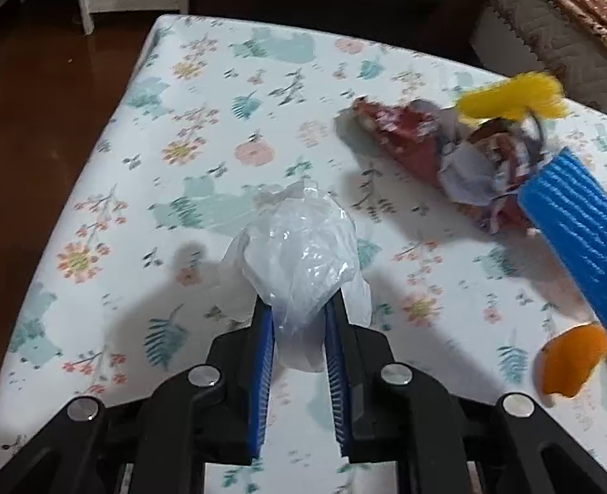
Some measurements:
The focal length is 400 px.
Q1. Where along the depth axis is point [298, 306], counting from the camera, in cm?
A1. Close to 11.6cm.

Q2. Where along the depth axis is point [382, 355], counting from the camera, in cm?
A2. Close to 9.2cm.

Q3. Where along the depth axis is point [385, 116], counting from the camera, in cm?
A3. Close to 24.1cm.

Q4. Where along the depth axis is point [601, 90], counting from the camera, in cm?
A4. Close to 66.1cm.

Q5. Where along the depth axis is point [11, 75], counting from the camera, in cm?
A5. Close to 95.6cm.

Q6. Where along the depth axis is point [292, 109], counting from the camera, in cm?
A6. Close to 26.3cm.

